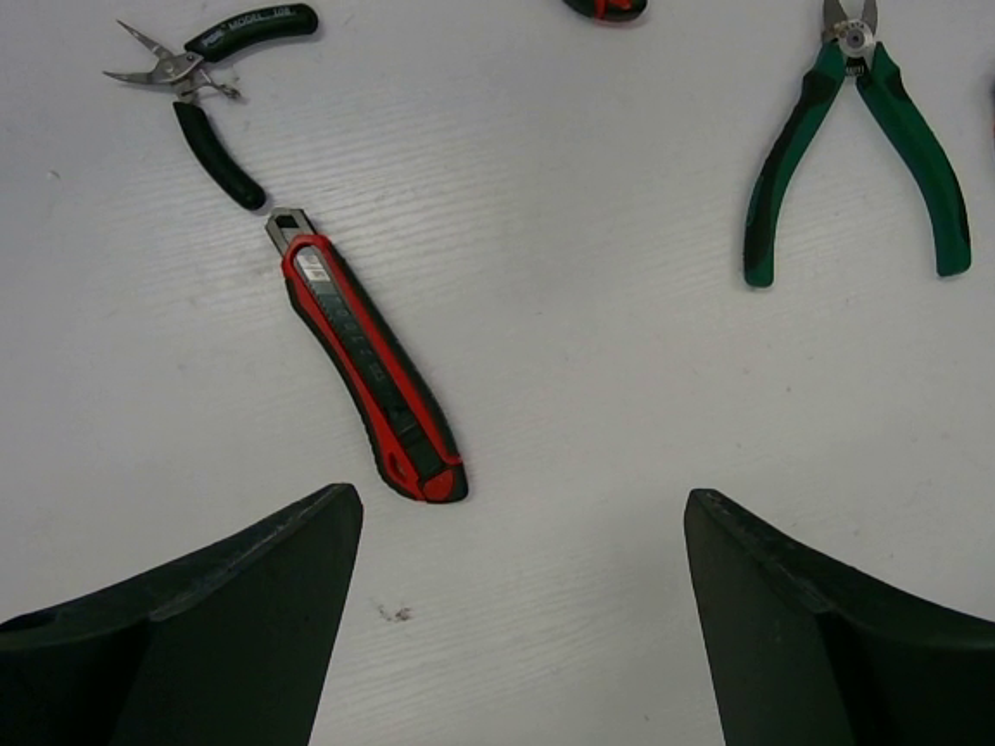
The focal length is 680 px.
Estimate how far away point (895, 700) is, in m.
0.061
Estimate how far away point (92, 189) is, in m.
0.313
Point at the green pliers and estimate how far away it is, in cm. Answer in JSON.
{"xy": [850, 52], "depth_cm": 32.6}
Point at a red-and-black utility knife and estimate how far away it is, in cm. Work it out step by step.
Pixel: (417, 453)
Endpoints: (290, 208), (442, 503)
Span in the image = sqrt((442 - 290)^2 + (503 - 208)^2) = 332 px
Actual span: about 15.6 cm
Distance from the camera = focal length * actual span / span in the image = 680 * 15.6 / 332 = 32.0 cm
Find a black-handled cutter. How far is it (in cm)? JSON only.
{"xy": [182, 69], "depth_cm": 30.7}
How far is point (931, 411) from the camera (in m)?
0.359
